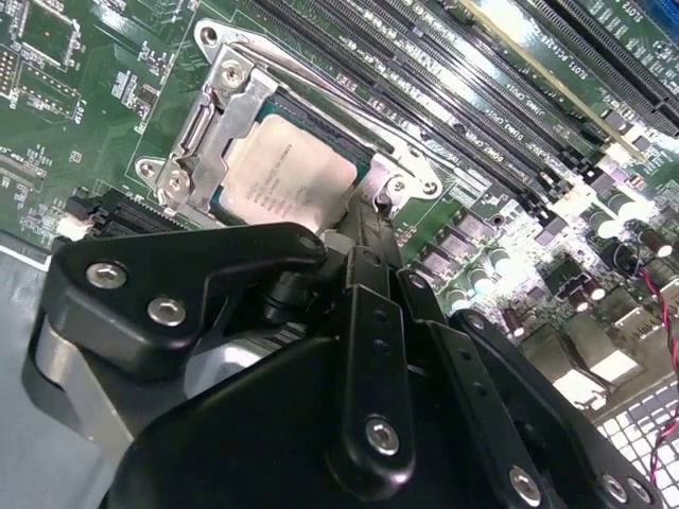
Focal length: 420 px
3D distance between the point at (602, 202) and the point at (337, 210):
0.10 metres
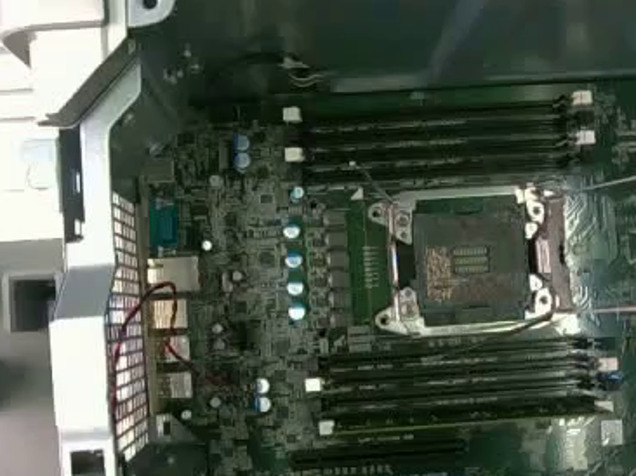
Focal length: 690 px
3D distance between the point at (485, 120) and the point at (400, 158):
0.05 metres
